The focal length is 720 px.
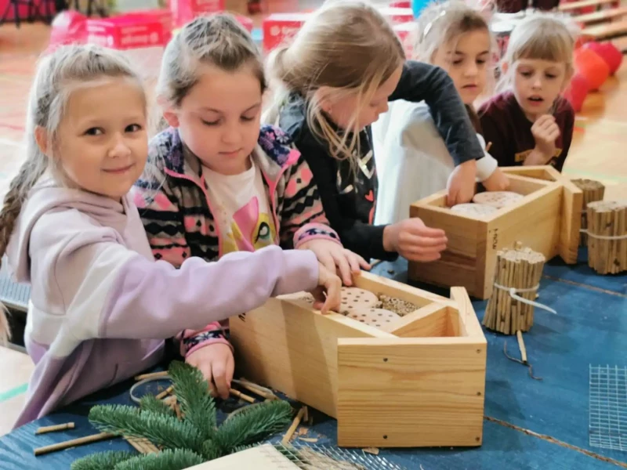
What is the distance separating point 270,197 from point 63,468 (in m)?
0.60

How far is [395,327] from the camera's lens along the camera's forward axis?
0.94 metres

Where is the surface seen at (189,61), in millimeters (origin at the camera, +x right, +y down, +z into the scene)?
(-192, -269, 1119)

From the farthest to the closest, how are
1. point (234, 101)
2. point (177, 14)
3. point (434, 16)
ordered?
point (177, 14), point (434, 16), point (234, 101)

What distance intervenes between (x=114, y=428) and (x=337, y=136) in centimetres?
71

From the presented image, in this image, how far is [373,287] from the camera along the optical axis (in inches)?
43.3

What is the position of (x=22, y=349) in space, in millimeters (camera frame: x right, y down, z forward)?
(-799, 315, 1983)

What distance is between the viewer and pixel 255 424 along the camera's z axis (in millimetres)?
889

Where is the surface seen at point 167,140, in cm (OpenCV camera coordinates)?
(-24, -16, 120)

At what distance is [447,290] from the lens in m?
1.38

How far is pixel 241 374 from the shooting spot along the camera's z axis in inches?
42.9

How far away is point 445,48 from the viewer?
173cm

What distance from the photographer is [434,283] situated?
1.40m

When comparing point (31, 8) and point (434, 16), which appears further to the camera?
point (31, 8)

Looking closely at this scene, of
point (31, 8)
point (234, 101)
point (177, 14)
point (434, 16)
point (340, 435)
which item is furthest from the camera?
point (31, 8)

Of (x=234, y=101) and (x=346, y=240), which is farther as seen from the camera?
(x=346, y=240)

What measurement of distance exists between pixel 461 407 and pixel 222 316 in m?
0.32

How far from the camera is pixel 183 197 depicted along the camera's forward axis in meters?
1.21

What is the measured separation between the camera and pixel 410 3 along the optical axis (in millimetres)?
4156

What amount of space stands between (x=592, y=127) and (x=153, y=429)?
4093 millimetres

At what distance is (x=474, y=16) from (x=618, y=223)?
24.4 inches

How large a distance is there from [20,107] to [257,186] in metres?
4.01

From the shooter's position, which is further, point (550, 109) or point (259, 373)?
point (550, 109)
